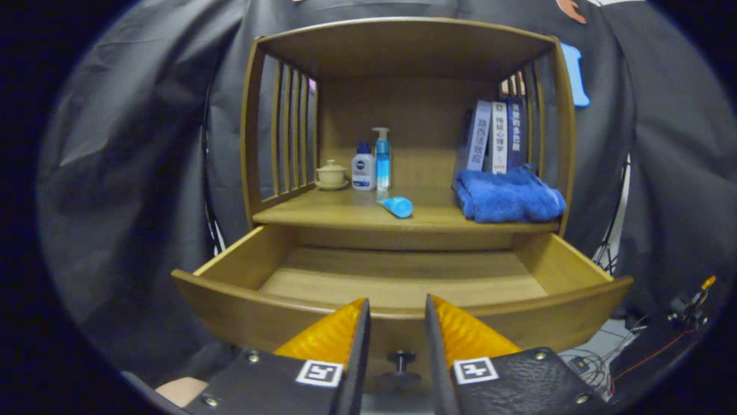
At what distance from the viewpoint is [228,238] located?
81.1 centimetres

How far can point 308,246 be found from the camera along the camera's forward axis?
558 mm

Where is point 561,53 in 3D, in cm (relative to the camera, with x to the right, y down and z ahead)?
(31.6, -31.1, 22.7)

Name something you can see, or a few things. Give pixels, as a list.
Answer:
- knob (401, 360)

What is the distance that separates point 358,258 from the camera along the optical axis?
19.58 inches

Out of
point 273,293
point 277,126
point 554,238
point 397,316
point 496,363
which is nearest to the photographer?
point 496,363

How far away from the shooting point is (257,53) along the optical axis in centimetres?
34.2

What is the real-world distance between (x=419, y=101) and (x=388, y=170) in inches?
10.07

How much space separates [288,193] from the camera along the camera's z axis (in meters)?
0.547

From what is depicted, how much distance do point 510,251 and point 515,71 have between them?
50.6 centimetres

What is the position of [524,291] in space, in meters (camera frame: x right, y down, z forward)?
(0.251, 0.162, 0.318)

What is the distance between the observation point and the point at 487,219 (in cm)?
33.8

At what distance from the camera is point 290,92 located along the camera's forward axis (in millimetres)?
491

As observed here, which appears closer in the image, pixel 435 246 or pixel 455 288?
pixel 455 288

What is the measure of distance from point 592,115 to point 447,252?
0.785m

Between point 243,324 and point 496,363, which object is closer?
point 496,363

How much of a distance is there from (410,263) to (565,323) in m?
0.319

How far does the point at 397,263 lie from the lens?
464 mm
